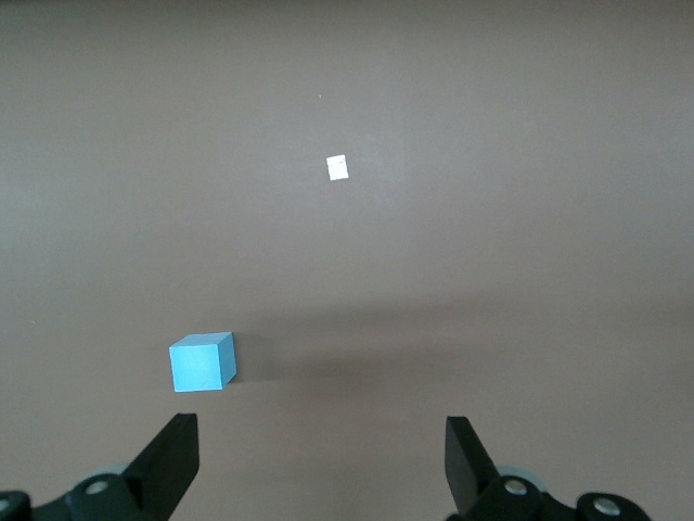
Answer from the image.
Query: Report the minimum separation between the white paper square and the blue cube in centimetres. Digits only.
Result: 24.1
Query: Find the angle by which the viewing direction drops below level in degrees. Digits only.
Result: 82
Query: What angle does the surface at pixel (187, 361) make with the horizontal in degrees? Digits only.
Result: 5
